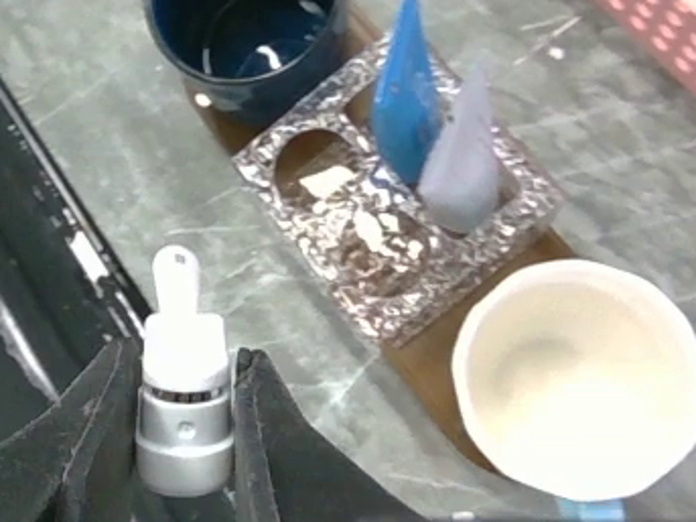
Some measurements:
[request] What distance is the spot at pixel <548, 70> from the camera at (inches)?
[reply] Its depth is about 18.9 inches.
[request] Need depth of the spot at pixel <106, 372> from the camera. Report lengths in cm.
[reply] About 12.3 centimetres from the camera.
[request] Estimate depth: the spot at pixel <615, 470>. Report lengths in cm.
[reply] Depth: 31.4 centimetres.
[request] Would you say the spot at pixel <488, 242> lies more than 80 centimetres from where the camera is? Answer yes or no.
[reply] no
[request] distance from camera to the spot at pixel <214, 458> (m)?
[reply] The spot at pixel <214, 458> sits about 0.128 metres away.
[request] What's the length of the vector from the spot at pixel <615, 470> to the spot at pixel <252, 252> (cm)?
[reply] Best guess: 23.1 centimetres.
